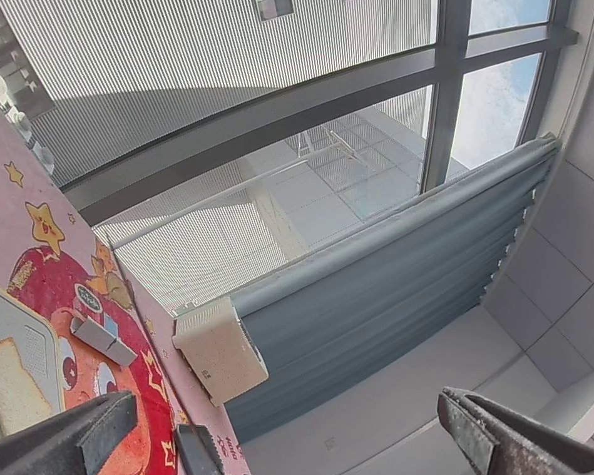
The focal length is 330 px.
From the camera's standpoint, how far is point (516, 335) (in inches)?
108.78

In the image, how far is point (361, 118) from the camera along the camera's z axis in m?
1.16

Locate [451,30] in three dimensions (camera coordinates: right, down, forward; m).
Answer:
(0.567, -0.744, 1.001)

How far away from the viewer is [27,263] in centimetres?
29.4

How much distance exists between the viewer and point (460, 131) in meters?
1.45

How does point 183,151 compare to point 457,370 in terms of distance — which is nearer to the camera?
point 183,151

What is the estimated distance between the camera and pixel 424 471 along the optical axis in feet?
7.50

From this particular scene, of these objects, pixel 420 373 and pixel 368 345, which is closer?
pixel 368 345

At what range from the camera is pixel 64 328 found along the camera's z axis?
316 mm

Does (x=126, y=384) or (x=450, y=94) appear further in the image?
(x=450, y=94)

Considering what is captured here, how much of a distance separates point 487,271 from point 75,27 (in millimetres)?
2926

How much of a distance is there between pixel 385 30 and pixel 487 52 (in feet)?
1.46

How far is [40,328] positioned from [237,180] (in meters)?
0.89

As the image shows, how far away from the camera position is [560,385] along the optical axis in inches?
93.17

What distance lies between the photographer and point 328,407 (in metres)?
2.75

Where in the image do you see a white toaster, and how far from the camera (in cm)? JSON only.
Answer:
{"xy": [221, 348], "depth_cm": 73.2}

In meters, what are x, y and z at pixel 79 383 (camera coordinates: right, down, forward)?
(-0.236, 0.160, 0.293)

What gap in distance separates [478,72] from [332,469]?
2.98 m
